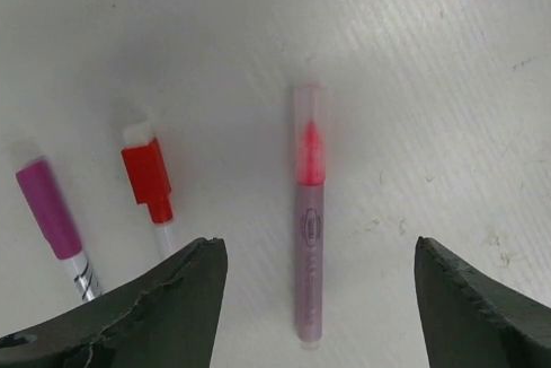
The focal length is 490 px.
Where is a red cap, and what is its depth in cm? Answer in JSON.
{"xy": [142, 156], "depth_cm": 18.9}
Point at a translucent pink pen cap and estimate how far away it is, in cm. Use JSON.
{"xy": [308, 94], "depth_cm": 19.4}
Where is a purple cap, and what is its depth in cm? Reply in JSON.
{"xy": [36, 177], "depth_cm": 19.3}
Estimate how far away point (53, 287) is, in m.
0.217
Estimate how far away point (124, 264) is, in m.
0.215
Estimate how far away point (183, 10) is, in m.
0.182
